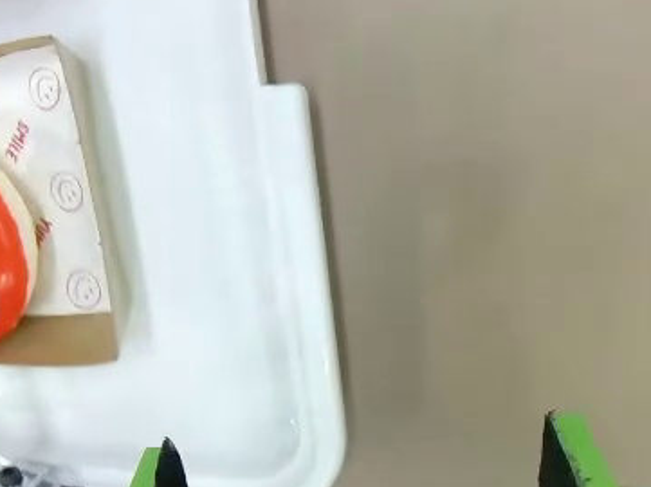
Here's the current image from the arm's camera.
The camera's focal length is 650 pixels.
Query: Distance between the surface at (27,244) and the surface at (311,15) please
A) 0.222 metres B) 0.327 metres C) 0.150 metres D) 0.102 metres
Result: C)
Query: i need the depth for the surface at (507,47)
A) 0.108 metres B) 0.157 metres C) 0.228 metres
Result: C)
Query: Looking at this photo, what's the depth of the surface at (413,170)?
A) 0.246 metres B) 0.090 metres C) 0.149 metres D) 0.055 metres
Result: A)
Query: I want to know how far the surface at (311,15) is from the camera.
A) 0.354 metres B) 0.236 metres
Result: B)
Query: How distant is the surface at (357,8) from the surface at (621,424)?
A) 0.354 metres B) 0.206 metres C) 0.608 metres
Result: B)
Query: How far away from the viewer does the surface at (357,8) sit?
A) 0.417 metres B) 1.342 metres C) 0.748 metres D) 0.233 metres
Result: D)
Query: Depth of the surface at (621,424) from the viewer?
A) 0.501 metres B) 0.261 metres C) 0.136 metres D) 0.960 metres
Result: B)
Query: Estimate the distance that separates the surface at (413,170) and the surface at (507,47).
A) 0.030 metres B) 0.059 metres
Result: B)
